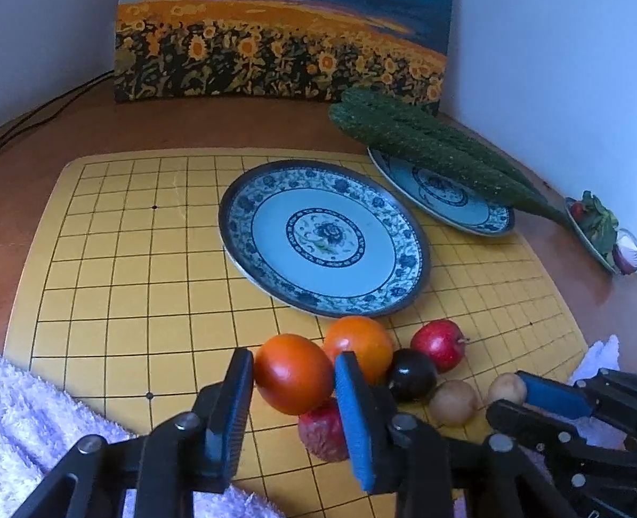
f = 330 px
From the camera, how far is the spot at (221, 57)?
(A) 0.334 meters (B) 0.560 meters
A
Measure the straight-line distance from the spot at (458, 30) to the spot at (340, 169).
(A) 3.029 meters (B) 1.610 meters (C) 0.455 meters (D) 0.856 meters
C
Would the spot at (340, 169) be farther from the viewpoint than the spot at (458, 30)?
(A) No (B) Yes
A
Camera-to-spot at (234, 54) range?
(A) 0.338 meters (B) 0.159 meters (C) 0.075 meters
A
